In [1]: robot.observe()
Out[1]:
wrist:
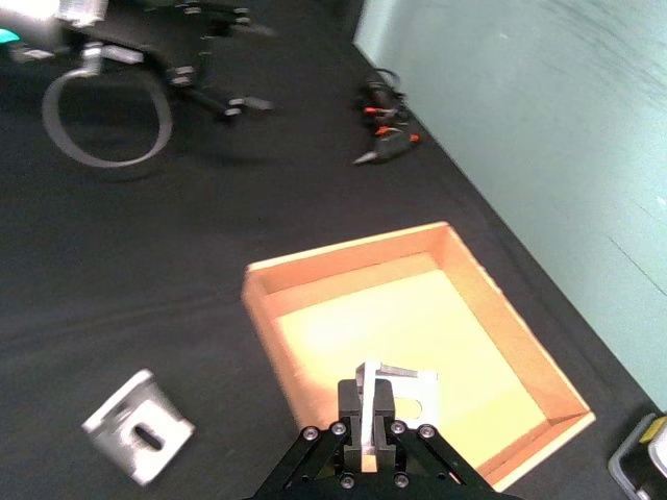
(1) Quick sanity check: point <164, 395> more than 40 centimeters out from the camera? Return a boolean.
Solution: False
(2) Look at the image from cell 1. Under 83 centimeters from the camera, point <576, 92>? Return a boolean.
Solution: True
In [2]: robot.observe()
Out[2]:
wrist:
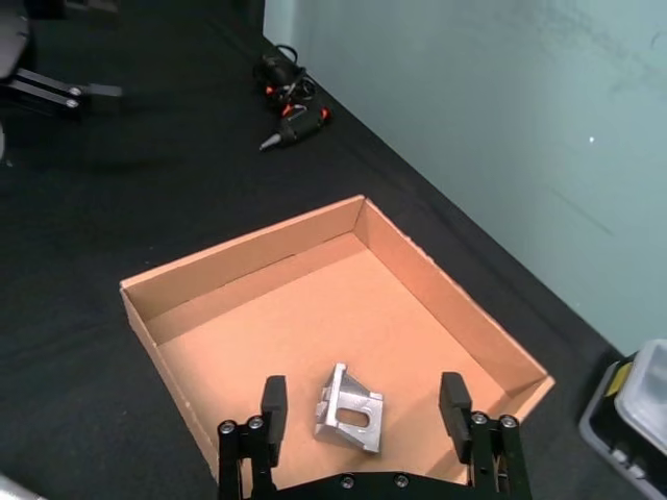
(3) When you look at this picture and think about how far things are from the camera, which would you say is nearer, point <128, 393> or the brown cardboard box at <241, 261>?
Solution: Point <128, 393>.
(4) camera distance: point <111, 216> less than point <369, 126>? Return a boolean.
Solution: True
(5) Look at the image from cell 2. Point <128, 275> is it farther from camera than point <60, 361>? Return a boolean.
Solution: True
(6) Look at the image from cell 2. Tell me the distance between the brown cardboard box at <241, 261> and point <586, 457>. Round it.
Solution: About 28 centimeters.
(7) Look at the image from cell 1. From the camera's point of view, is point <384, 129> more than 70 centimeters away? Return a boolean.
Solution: False
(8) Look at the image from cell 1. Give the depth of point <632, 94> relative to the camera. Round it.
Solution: About 59 centimeters.
